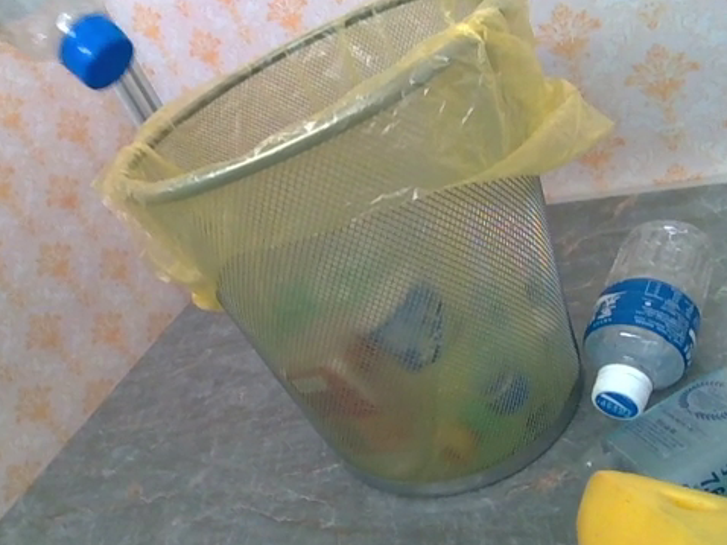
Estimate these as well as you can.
(1) When packing items in order from the camera's right side to its left side, would the gripper be packed before the bottle at (641, 335)? Format: JSON
Solution: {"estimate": "no"}
(2) If each half of the frame held a separate inventory, which half's inventory, left or right, would contain the bottle at (641, 335)? Format: JSON
Solution: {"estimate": "right"}
(3) In photo terms, if a rope tied to the blue cap at (96, 49) is pulled rightwards, does the blue cap at (96, 49) move toward the centre or away from the centre? Format: JSON
Solution: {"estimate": "toward the centre"}
(4) Scanning this photo from top to bottom, which do you reach first, the bottle at (641, 335) or the blue cap at (96, 49)? Format: JSON
Solution: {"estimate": "the blue cap"}
